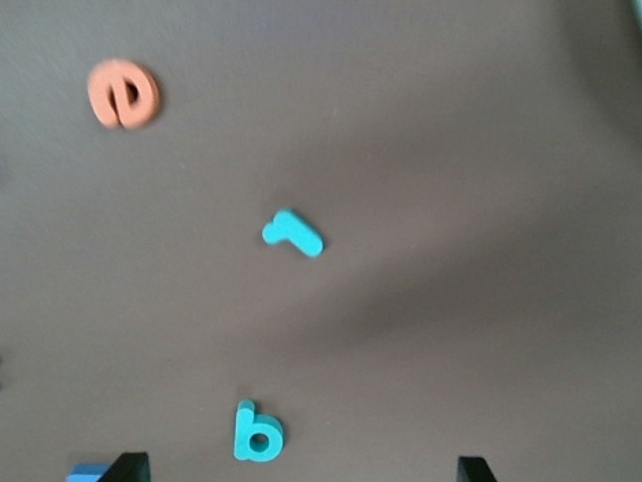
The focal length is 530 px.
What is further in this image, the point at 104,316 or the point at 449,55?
the point at 104,316

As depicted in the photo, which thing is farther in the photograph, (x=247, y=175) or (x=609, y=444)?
(x=609, y=444)

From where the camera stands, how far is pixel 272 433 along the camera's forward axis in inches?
10.46

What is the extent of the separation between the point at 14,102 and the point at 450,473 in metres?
0.278

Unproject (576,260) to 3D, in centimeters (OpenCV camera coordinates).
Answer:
(12.3, 0.9, 24.8)

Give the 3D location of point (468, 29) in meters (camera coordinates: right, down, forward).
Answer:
(0.060, -0.086, 0.220)

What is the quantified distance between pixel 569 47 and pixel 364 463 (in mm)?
225

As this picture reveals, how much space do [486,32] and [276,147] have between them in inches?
3.90

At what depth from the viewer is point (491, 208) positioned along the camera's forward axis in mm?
241

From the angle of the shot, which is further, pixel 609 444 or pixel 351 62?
pixel 609 444

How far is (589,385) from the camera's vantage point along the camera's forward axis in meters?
0.268

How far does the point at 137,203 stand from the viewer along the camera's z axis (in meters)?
0.240

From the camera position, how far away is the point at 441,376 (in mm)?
266

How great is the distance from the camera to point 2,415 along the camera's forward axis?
0.270 m

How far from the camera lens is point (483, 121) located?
23.0 cm

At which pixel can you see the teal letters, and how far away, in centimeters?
[295,234], 23.6 centimeters

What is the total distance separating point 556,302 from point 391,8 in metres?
0.156

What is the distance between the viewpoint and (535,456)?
28.1 centimetres
